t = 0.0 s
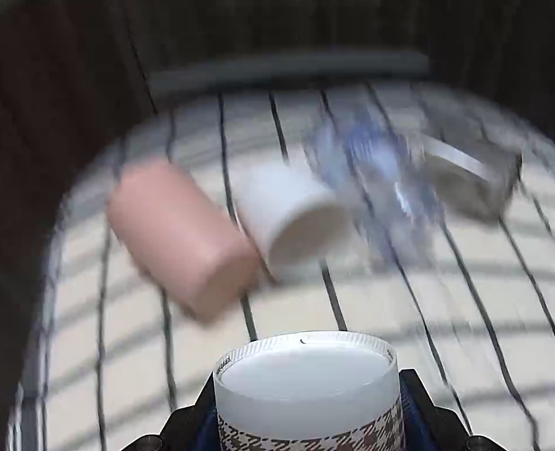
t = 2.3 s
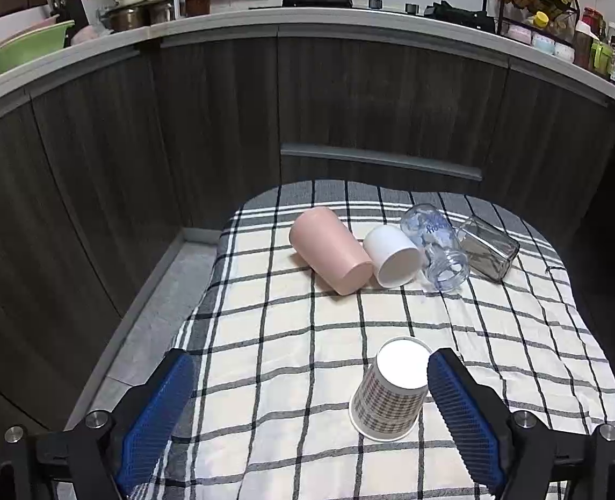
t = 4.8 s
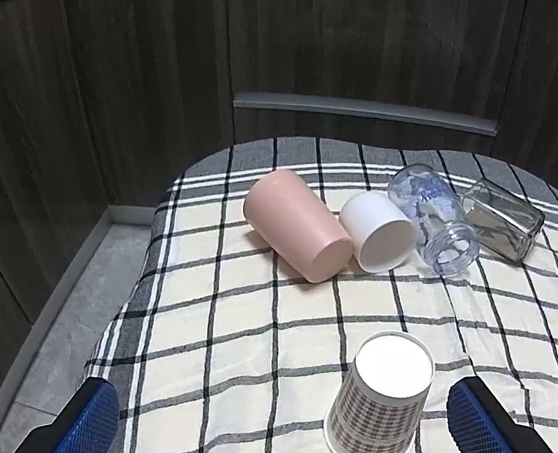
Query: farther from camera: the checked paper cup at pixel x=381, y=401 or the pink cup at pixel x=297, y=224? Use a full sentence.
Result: Between the checked paper cup at pixel x=381, y=401 and the pink cup at pixel x=297, y=224, the more distant from the lens is the pink cup.
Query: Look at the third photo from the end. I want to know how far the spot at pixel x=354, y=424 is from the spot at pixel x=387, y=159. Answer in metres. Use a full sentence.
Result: As the crow flies, the spot at pixel x=354, y=424 to the spot at pixel x=387, y=159 is 0.194 m.
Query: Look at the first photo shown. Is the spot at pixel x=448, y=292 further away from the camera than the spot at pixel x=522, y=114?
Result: no
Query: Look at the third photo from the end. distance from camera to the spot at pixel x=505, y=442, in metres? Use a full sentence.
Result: Seen from the camera, the spot at pixel x=505, y=442 lies at a depth of 0.156 m.
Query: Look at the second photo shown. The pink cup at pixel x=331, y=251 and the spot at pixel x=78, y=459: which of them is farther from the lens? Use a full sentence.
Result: Of the pink cup at pixel x=331, y=251 and the spot at pixel x=78, y=459, the more distant from the viewpoint is the pink cup at pixel x=331, y=251.
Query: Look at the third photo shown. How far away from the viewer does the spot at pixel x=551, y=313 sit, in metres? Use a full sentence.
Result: From where the picture was taken, the spot at pixel x=551, y=313 is about 0.384 m away.
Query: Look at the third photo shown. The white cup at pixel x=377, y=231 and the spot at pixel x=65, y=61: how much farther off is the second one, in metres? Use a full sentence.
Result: The offset in depth of the spot at pixel x=65, y=61 relative to the white cup at pixel x=377, y=231 is 0.454 m.
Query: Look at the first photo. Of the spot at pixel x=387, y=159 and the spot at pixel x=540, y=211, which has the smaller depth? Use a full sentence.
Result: Of the two, the spot at pixel x=387, y=159 and the spot at pixel x=540, y=211, the one nearest the camera is the spot at pixel x=387, y=159.
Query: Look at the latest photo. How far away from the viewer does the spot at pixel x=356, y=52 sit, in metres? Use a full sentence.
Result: Looking through the camera, the spot at pixel x=356, y=52 is about 0.808 m away.
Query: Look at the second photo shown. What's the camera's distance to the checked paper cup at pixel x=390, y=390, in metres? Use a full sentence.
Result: Seen from the camera, the checked paper cup at pixel x=390, y=390 lies at a depth of 0.231 m.
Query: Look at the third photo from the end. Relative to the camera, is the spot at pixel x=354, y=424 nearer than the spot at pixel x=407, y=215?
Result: yes
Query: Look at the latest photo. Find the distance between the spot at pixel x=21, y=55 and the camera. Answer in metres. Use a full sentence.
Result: The spot at pixel x=21, y=55 has a depth from the camera of 0.696 m.
